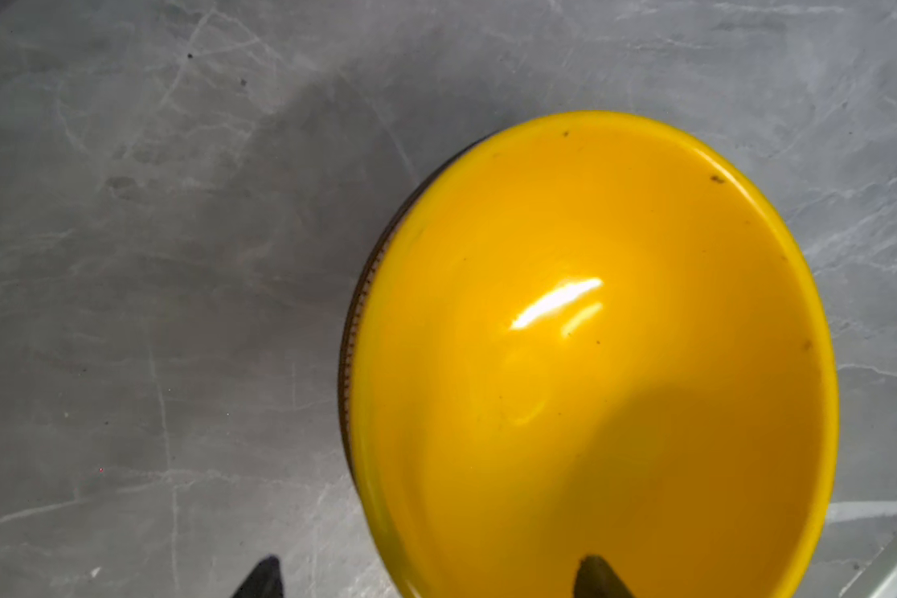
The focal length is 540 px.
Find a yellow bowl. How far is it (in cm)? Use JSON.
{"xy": [588, 375], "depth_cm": 14.9}
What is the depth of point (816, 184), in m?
0.198
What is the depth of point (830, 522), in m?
0.204
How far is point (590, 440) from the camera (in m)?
0.148
